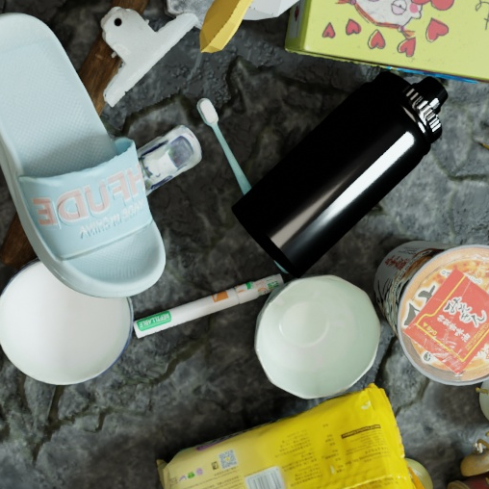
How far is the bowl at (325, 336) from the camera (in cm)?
82.5
